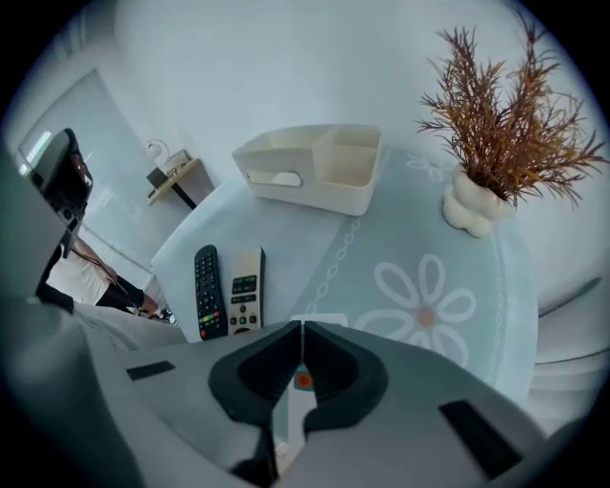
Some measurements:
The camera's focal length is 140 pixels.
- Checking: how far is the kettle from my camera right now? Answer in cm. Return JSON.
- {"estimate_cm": null}
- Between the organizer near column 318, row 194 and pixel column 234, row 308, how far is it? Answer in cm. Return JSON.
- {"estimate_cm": 19.6}
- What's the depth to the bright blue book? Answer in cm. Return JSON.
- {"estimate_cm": null}
